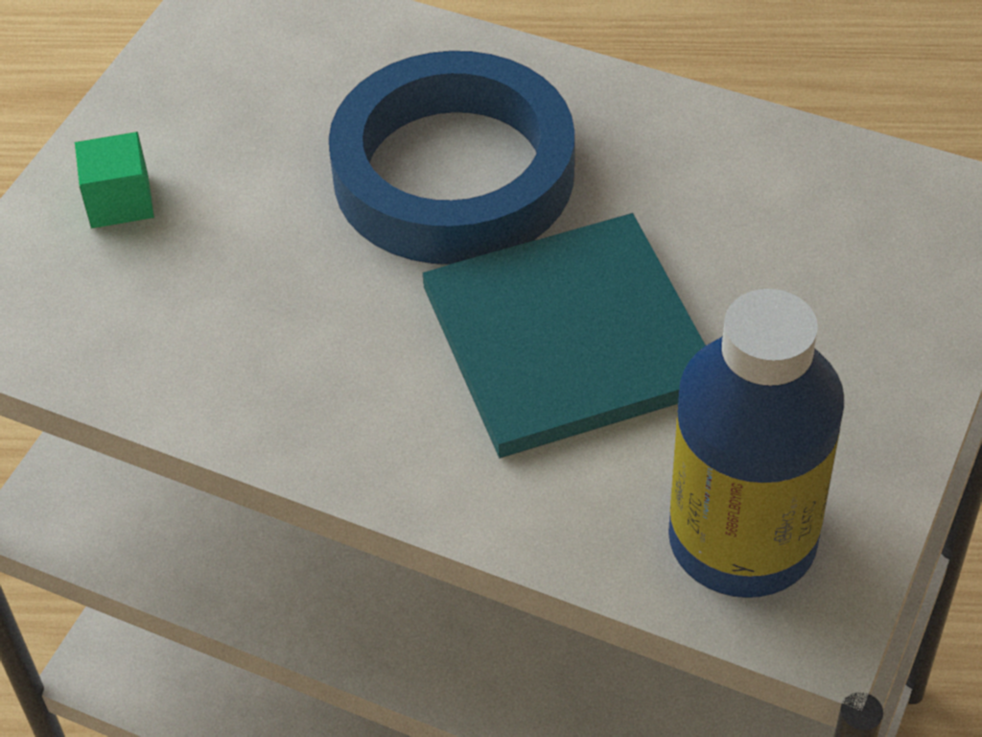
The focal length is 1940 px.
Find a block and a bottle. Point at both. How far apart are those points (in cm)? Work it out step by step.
Block: at (113, 179), depth ≈ 81.0 cm
Bottle: at (755, 449), depth ≈ 63.9 cm
Offset in the image plane ≈ 26.7 cm
Depth offset = 81.0 − 63.9 = 17.1 cm
Total distance = √(offset in the image plane² + depth offset²) = √(26.7² + 17.1²) = 31.7 cm
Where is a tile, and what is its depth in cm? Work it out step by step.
Position in the image: (565, 333)
Edge pixels: (458, 366), (679, 298)
Apparent size = √((679 − 458)² + (366 − 298)²) = 231 px
Actual size ≈ 9.5 cm
Distance = focal length × actual size ÷ apparent size = 1940 × 9.5 ÷ 231 = 79.8 cm
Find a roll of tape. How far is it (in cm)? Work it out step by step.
Position in the image: (451, 93)
Edge pixels: (331, 173), (574, 140)
Apparent size = √((574 − 331)² + (173 − 140)²) = 245 px
Actual size ≈ 10.3 cm
Distance = focal length × actual size ÷ apparent size = 1940 × 10.3 ÷ 245 = 81.6 cm
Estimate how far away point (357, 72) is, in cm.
88.6
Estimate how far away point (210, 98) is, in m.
0.878
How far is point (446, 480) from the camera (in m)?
0.743
